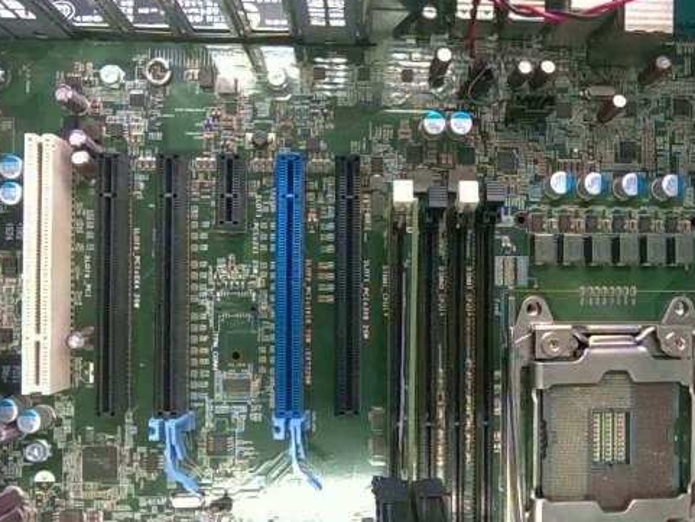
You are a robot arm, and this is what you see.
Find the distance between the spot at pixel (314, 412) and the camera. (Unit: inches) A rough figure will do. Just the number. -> 8
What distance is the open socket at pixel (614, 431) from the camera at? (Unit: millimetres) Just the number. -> 199
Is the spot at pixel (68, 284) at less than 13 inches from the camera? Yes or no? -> yes
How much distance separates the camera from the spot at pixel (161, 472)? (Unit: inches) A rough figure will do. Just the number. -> 8
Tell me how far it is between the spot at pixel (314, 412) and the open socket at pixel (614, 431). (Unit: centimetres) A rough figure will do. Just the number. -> 11
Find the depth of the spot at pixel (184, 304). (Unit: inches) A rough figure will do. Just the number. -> 8
